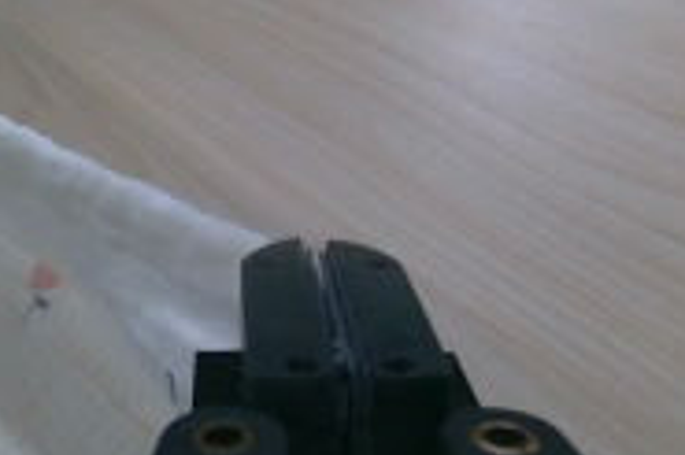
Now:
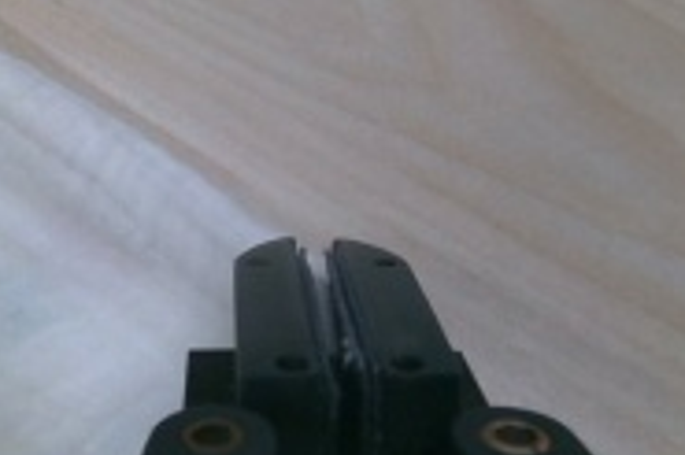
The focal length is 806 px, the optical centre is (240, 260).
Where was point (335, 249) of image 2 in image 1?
on the gripper
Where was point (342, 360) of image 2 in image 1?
on the gripper
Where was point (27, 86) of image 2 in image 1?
out of view
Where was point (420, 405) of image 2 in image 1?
on the gripper
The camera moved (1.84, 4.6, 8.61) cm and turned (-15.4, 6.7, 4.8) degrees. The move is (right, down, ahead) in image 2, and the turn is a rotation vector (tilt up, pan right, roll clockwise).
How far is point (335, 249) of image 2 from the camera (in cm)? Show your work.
Same point in image 1: it moves with the camera, so can't triangulate
Estimated depth ~ 9.7 cm
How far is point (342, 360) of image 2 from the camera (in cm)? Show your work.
Same point in image 1: it moves with the camera, so can't triangulate
Estimated depth ~ 8.6 cm
